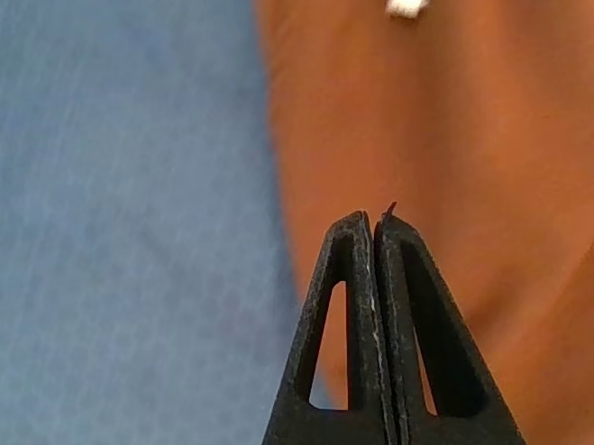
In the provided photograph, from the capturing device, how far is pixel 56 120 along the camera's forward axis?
0.202 metres

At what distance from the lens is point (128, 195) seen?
0.201 metres

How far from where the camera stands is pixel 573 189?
0.190 metres

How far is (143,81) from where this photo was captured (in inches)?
7.97

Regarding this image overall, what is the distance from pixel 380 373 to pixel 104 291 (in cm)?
13.5

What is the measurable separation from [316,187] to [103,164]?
72 millimetres

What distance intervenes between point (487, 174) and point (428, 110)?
0.093ft

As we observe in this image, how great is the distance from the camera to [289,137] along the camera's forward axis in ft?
0.651

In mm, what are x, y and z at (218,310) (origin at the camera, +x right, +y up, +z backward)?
(-26, -30, -200)

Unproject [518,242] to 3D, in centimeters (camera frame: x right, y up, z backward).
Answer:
(7.4, -0.7, -19.1)

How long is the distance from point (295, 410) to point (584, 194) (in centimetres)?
14.8

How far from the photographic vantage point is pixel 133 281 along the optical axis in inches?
7.82

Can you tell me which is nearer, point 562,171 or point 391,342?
point 391,342

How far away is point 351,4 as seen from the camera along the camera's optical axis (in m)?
0.196

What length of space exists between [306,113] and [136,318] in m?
0.089

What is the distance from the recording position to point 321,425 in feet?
0.260

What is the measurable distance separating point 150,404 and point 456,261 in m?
0.113

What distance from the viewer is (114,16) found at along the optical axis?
20.2 cm

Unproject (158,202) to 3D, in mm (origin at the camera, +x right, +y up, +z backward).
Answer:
(-46, 7, -201)

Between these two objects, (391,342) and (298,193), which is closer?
(391,342)

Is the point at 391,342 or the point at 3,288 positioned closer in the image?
the point at 391,342
